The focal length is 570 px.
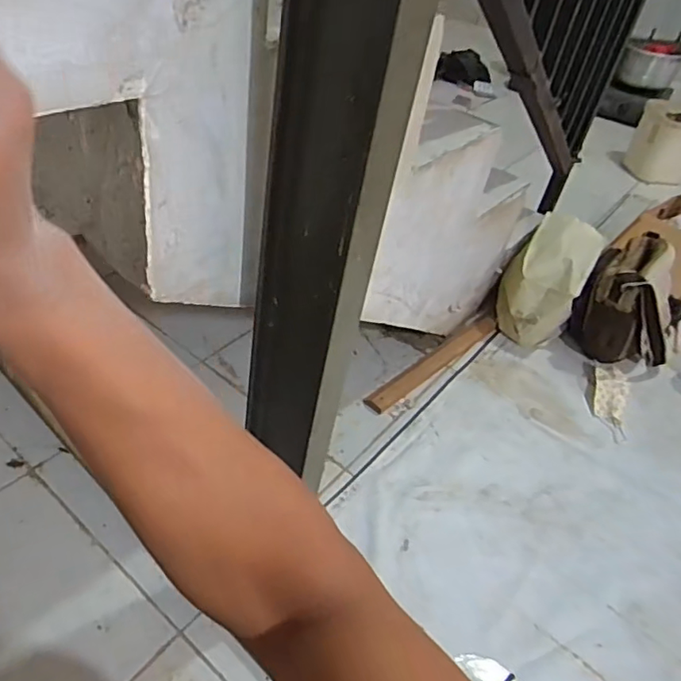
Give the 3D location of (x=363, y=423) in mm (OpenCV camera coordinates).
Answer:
(44, 170, 1193)

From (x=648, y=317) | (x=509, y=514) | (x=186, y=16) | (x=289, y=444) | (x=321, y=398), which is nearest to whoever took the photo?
(x=186, y=16)

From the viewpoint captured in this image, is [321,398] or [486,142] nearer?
[321,398]

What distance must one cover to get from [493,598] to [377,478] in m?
0.270

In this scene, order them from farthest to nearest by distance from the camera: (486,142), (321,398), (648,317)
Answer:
1. (648,317)
2. (486,142)
3. (321,398)

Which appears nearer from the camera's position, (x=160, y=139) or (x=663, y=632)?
(x=160, y=139)

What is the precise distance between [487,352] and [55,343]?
1.327m

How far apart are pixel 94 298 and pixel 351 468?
930mm

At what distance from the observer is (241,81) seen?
1.425 ft

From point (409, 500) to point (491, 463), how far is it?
0.191m

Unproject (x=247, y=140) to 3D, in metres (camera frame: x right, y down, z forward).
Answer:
(-0.080, -0.170, 0.475)

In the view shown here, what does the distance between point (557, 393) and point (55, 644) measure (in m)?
1.075

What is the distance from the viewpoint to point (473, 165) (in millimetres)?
909

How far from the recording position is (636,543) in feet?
3.475

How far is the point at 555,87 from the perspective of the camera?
1.058 metres

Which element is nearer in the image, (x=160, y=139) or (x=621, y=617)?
(x=160, y=139)

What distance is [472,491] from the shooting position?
3.604 ft

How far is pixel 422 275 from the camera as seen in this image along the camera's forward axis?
40.25 inches

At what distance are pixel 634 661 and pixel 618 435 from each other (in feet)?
1.548

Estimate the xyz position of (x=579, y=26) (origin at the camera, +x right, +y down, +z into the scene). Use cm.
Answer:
(39.8, -52.9, 98.6)

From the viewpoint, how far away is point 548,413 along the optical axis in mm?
1285

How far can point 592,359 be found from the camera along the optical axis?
1427 mm

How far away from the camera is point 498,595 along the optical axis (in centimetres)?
96.6
